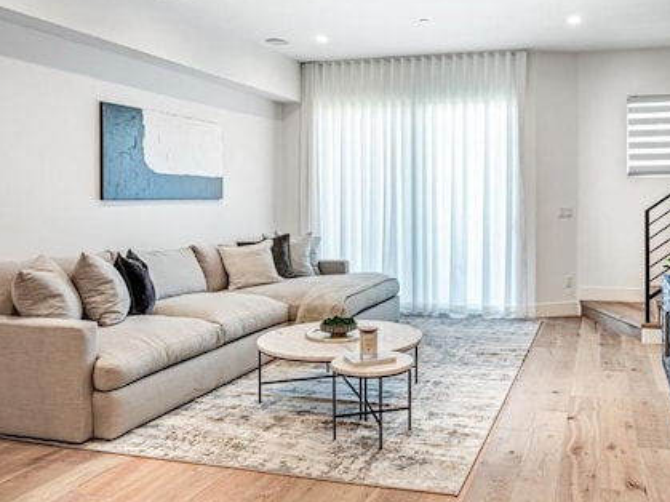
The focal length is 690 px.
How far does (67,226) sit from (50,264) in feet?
2.25

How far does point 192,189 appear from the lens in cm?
620

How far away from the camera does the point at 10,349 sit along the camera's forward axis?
144 inches

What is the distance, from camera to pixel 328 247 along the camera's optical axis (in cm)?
767

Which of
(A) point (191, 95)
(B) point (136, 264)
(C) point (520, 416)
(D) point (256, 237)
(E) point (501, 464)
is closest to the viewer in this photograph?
(E) point (501, 464)

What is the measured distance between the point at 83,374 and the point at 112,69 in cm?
264

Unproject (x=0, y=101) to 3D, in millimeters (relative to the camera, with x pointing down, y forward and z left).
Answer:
(-908, 4320, 2017)

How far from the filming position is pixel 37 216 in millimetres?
4587

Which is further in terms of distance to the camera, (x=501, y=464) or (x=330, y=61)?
(x=330, y=61)

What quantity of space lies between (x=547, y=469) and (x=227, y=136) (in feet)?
15.5

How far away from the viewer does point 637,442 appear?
11.1ft

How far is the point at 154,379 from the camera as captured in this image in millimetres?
3863

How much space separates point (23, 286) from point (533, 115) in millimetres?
5050

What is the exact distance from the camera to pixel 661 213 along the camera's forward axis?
6886 millimetres

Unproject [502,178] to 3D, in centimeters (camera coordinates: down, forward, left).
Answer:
(-75, 699, -173)

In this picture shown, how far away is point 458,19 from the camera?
5.73 meters

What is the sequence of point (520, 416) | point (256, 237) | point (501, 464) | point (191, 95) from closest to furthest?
1. point (501, 464)
2. point (520, 416)
3. point (191, 95)
4. point (256, 237)

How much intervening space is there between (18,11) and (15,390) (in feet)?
7.03

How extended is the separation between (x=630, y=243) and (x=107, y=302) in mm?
5248

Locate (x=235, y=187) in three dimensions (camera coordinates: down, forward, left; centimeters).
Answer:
(-63, 699, 99)

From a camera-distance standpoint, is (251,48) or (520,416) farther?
(251,48)

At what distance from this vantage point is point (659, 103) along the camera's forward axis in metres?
6.86
